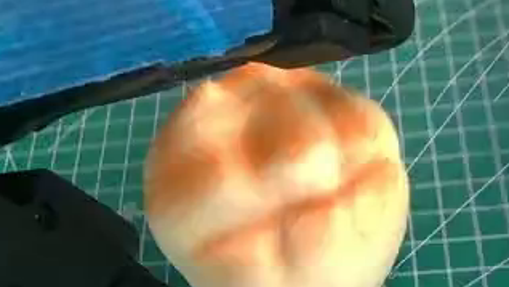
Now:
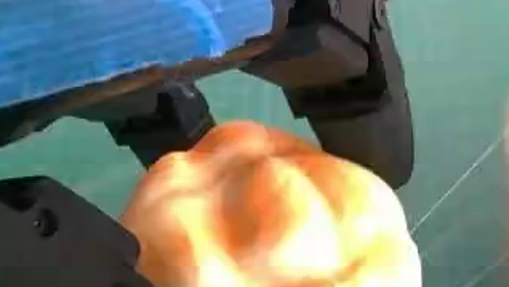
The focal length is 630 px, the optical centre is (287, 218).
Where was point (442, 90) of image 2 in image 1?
out of view
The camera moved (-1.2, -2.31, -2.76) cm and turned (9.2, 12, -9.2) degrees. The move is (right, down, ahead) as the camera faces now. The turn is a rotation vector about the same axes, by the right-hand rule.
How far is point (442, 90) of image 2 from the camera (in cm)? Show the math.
Same point in image 1: out of view, so can't triangulate
Estimated depth ≈ 32.5 cm
